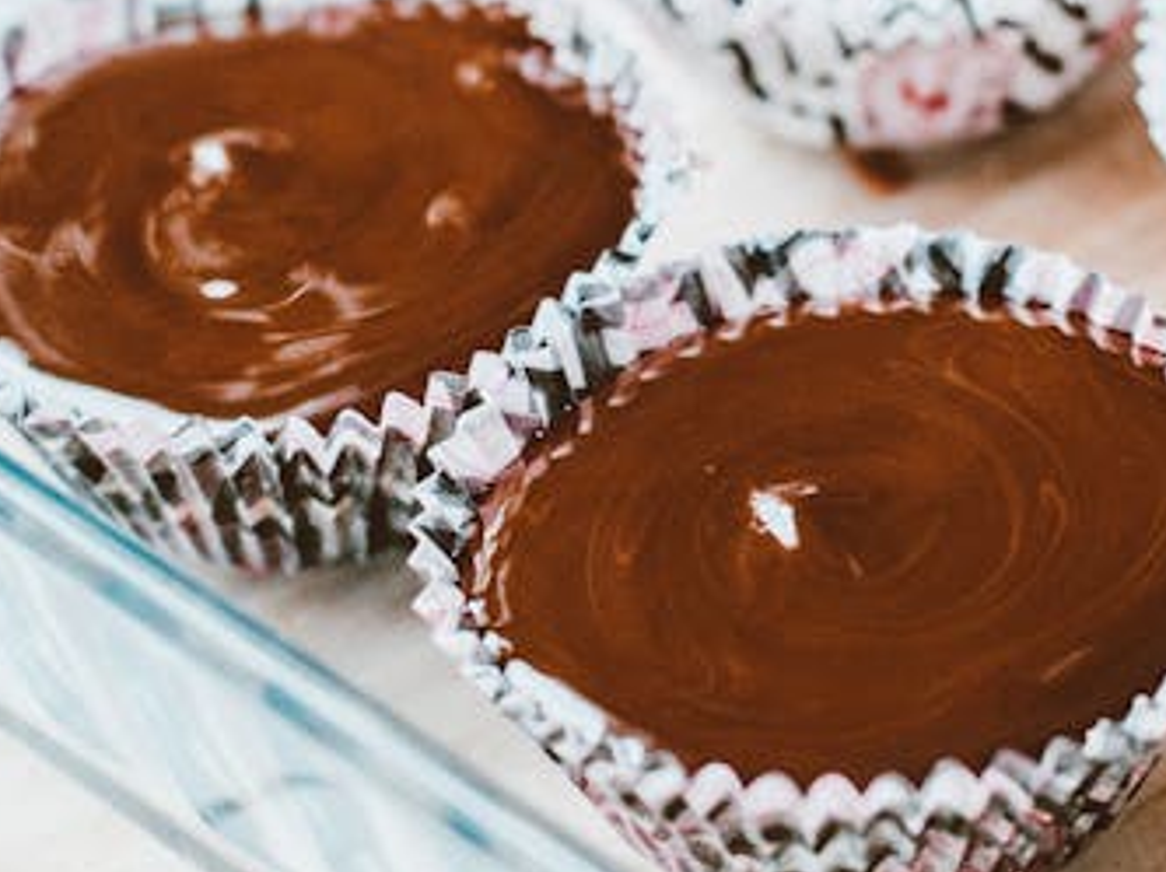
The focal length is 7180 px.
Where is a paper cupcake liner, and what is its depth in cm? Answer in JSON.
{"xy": [842, 810], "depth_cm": 55.0}
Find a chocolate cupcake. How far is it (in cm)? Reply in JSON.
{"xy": [849, 558], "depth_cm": 57.1}
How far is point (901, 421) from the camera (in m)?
0.586
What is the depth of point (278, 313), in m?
0.603
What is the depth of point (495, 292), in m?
0.604
